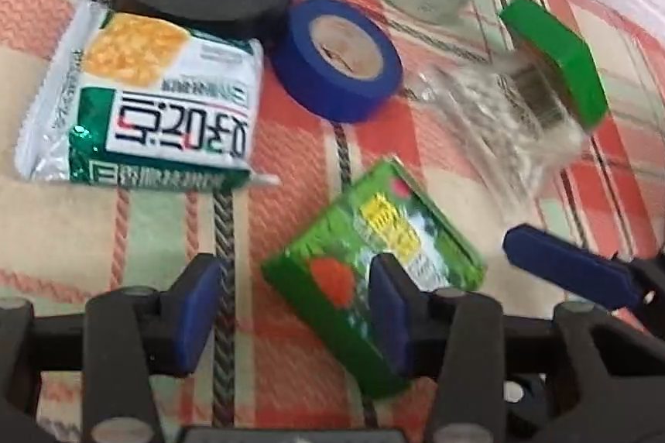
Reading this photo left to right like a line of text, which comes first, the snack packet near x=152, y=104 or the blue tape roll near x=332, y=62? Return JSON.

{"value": "the snack packet"}

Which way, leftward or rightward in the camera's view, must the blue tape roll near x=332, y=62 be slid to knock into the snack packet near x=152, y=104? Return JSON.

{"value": "leftward"}

